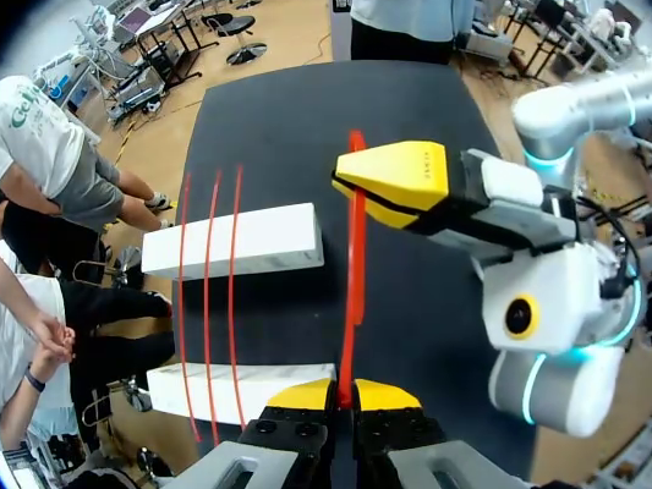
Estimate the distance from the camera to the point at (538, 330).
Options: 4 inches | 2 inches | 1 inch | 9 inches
4 inches

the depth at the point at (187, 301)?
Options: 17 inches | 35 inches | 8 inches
17 inches

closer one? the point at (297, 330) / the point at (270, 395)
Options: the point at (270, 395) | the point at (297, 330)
the point at (270, 395)

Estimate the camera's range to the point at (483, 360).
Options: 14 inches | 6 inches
14 inches

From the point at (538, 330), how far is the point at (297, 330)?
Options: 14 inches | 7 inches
14 inches

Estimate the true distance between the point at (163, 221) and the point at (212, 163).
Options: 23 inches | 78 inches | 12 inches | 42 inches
42 inches

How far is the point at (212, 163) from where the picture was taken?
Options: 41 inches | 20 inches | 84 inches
20 inches

